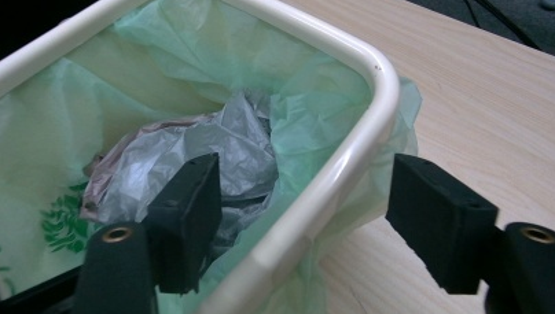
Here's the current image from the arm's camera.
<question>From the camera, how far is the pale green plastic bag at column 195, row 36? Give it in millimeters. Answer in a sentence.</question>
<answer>It's about 174 mm away.</answer>
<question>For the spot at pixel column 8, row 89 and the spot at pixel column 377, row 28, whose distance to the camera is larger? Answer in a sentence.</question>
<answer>The farther one is the spot at pixel column 377, row 28.</answer>
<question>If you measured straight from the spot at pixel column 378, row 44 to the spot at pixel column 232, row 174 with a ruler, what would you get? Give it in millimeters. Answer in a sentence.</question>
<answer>That's roughly 244 mm.</answer>
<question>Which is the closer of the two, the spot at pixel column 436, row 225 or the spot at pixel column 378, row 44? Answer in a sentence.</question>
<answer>The spot at pixel column 436, row 225 is closer to the camera.</answer>
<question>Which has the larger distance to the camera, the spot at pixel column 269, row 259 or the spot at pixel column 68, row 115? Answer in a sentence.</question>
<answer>I think the spot at pixel column 68, row 115.</answer>
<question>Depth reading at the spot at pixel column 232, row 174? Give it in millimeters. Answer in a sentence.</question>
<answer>It's about 166 mm away.</answer>
